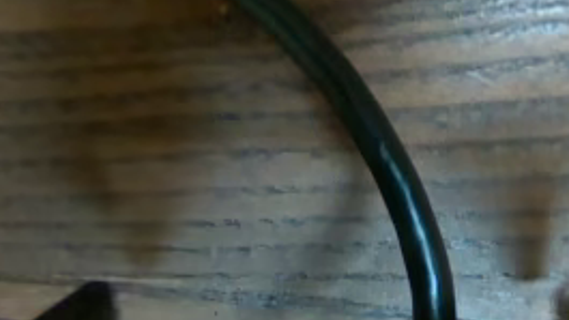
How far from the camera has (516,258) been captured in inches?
4.11

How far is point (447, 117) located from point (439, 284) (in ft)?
0.082

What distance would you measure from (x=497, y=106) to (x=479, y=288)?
30mm

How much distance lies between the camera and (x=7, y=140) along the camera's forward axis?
0.343ft

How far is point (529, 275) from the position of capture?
105 mm

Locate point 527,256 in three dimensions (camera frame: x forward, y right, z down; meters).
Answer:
(0.104, 0.036, 0.014)

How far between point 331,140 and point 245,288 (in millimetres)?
29

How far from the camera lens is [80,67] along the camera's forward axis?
0.322ft

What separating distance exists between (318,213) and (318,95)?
1.9cm

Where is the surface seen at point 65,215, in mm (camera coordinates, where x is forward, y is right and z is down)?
(109, -32, 8)

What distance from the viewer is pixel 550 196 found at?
3.92 inches

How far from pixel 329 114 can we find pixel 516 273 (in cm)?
3.8

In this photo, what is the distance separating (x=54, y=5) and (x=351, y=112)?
4.2 cm

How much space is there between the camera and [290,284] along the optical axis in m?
0.110

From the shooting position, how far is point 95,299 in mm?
93

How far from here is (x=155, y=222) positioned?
108 millimetres

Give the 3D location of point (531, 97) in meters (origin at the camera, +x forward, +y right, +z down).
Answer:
(0.093, 0.034, -0.009)

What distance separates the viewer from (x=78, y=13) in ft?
0.311
